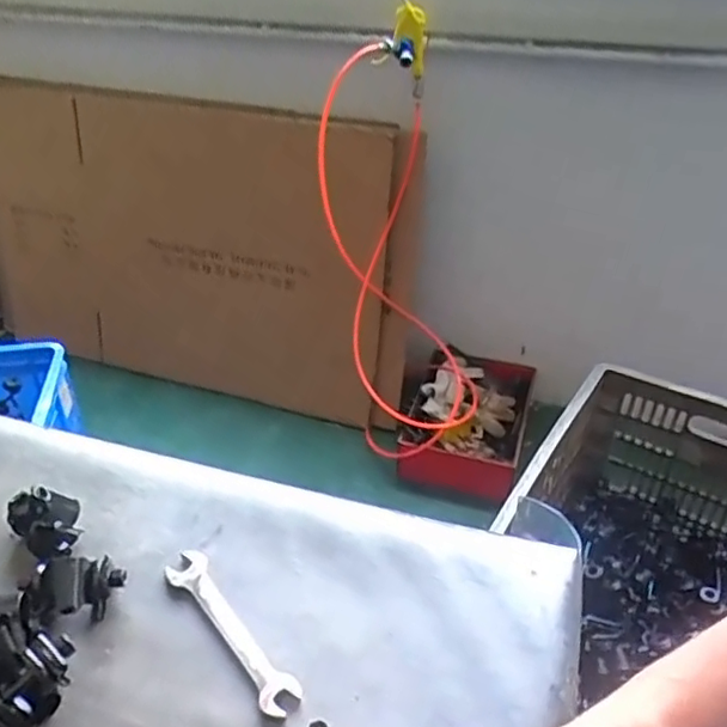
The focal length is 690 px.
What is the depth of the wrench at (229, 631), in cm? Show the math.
Opposite edges: (171, 566), (283, 719)
Physical span parallel to the image plane ≈ 12.9 cm
Span in the image = √((283 − 171)² + (719 − 566)²) = 190 px
Depth = focal length × physical span ÷ span in the image = 690 × 12.9 ÷ 190 = 46.8 cm
